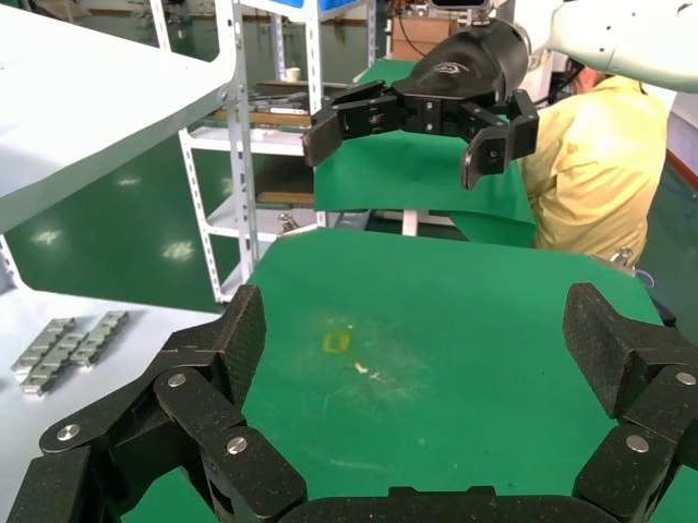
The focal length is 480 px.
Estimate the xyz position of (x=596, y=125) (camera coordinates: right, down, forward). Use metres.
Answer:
(0.694, -0.382, 1.288)

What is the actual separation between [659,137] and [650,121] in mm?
58

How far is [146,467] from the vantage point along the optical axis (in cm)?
10.3

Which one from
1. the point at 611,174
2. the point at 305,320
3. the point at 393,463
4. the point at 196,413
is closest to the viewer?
the point at 196,413

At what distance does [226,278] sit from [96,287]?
21.02 inches

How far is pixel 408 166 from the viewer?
138.7 centimetres

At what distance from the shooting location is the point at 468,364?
0.570 meters

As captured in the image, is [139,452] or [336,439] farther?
[336,439]

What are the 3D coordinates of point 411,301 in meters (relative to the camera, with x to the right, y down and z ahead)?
(0.090, 0.057, 0.671)

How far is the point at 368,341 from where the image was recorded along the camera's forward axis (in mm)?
602

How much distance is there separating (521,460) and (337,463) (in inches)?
7.25

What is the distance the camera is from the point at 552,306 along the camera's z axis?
26.23 inches

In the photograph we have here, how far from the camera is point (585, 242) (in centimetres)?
142.2

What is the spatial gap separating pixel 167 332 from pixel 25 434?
0.736 ft

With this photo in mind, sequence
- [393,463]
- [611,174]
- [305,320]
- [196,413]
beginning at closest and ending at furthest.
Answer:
[196,413] → [393,463] → [305,320] → [611,174]

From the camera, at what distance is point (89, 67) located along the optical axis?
0.504 metres

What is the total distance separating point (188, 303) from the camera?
1962mm

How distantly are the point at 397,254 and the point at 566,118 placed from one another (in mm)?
891

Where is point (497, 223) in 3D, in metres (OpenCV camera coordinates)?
(0.459, -0.116, 1.434)

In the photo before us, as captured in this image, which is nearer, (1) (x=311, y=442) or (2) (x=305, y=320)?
(1) (x=311, y=442)

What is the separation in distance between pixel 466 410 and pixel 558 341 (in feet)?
0.604

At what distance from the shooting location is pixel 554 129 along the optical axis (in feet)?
4.486

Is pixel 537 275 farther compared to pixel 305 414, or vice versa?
pixel 537 275
